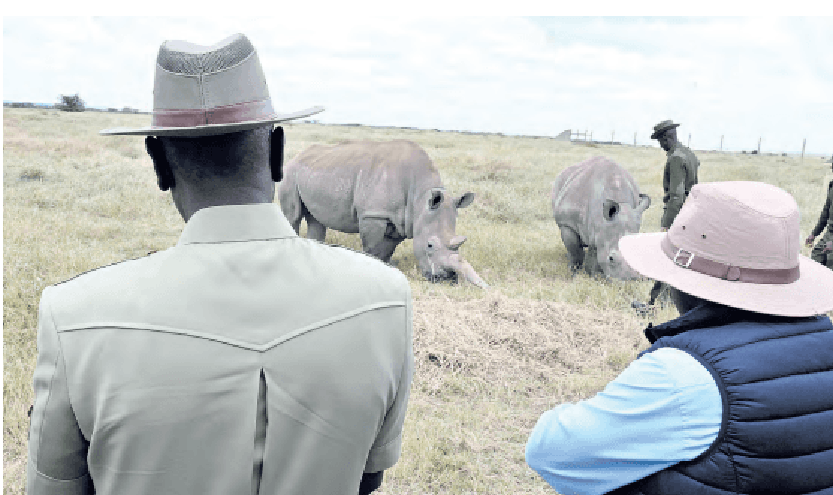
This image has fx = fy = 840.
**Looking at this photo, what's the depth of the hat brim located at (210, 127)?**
1071mm

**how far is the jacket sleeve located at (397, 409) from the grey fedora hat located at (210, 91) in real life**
504mm

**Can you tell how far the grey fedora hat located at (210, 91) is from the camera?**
1097mm

